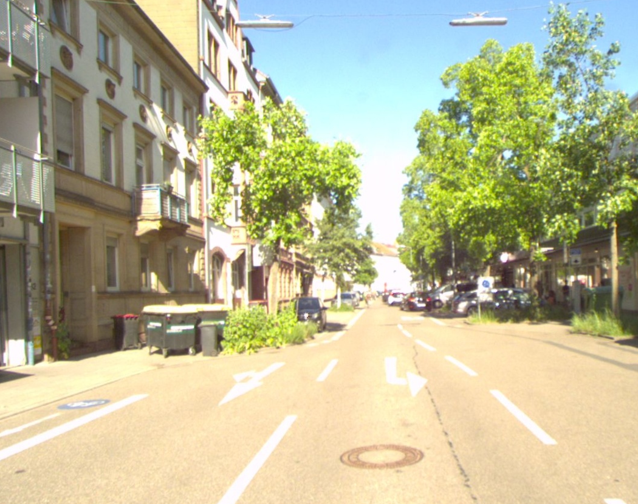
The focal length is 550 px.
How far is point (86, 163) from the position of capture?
16464 mm

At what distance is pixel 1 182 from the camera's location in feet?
35.7

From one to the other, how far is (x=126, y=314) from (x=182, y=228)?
3.86 m

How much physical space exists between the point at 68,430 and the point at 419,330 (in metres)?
16.1

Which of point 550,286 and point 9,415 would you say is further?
point 550,286

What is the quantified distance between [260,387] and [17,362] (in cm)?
642

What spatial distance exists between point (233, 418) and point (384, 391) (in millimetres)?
2535

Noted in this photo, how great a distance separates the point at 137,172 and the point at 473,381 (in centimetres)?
1419

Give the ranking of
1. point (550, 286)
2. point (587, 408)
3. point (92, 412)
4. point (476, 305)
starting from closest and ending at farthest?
point (587, 408) < point (92, 412) < point (476, 305) < point (550, 286)

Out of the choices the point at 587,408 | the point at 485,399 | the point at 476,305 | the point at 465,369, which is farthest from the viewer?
the point at 476,305

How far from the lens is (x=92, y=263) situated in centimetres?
1616

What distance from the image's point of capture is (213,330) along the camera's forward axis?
15.2 metres

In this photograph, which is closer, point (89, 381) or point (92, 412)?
point (92, 412)

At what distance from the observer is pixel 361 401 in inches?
322

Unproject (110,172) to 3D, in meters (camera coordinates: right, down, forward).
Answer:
(-6.32, -2.37, 18.38)

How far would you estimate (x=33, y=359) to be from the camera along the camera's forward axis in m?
13.4

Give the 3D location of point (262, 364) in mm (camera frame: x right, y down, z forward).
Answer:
(-1302, 2808, 13650)

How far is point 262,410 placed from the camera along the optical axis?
26.5 feet

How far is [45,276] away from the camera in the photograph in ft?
45.8

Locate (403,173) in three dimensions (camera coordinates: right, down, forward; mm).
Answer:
(10433, -9027, 65118)

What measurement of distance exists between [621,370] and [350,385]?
17.9 ft

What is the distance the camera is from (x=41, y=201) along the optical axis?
12.0m

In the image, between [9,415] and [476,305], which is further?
[476,305]
